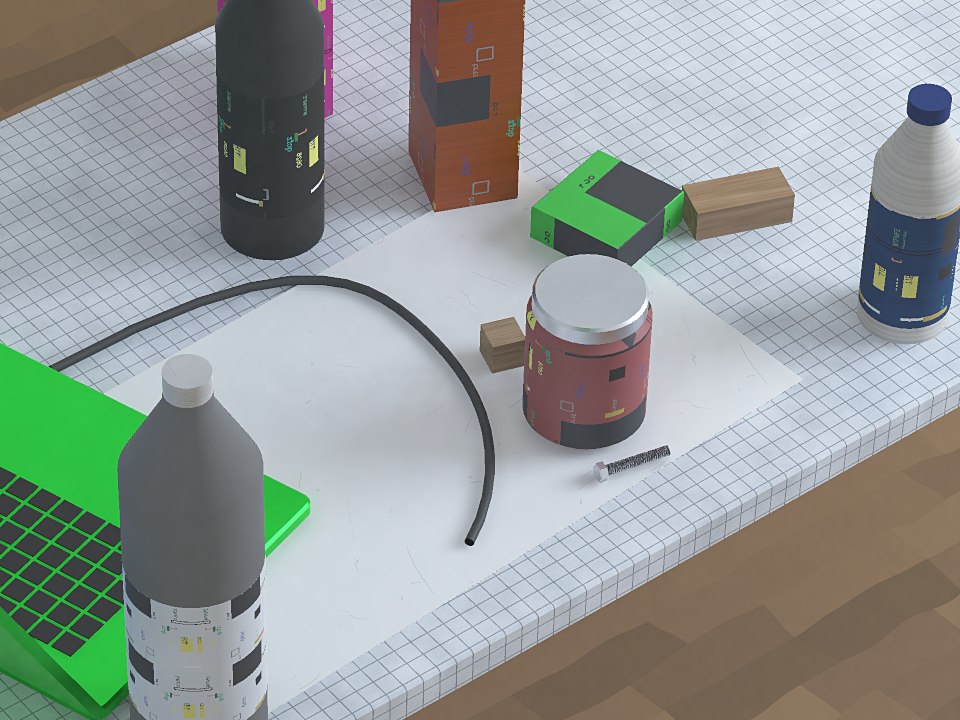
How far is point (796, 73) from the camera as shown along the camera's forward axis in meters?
3.108

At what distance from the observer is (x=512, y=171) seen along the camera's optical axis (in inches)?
116.98

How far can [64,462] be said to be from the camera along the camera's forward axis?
276.0 centimetres

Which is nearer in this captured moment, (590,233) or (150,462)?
(150,462)

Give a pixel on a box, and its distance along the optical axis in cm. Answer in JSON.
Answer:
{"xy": [607, 211], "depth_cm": 293.7}

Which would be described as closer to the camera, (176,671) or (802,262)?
(176,671)

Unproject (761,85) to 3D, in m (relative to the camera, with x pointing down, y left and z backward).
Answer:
(-0.209, -0.215, -3.097)

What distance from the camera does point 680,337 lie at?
2.884 metres

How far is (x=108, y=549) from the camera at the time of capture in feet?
8.854

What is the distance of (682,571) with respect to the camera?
387.8 centimetres

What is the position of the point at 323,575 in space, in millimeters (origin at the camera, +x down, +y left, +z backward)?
(144, 104, -2704)

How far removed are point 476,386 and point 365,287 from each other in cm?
12.4

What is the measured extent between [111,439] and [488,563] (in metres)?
0.277

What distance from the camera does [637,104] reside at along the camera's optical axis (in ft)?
10.093

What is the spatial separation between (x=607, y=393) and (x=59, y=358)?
0.395m

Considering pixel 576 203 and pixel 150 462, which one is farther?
pixel 576 203

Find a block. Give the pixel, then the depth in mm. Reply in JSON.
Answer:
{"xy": [737, 203], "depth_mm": 2954}

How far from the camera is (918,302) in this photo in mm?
2859

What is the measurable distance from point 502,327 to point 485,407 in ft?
0.203
